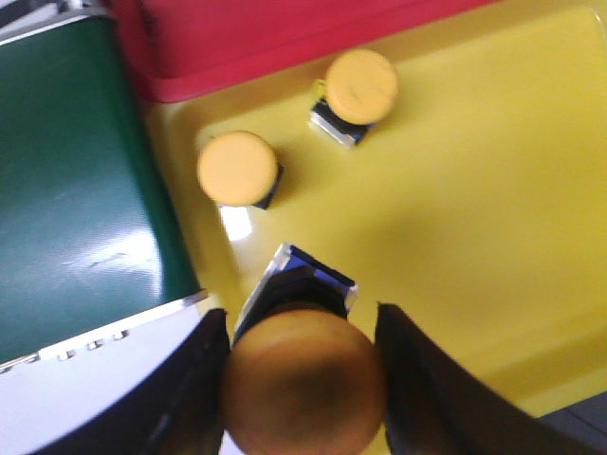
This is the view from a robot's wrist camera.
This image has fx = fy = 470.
Work out how far pixel 95,314 is from the camera's viewpoint. (in cm) No need to be exact. Digits only.
23

Is pixel 324,354 nearer than 4.7 centimetres to the camera or not? (Y/N)
N

Pixel 320,361 is it farther from camera than pixel 299,19? (Y/N)
N

Pixel 360,142 nearer to the lens than pixel 127,77? (Y/N)
N

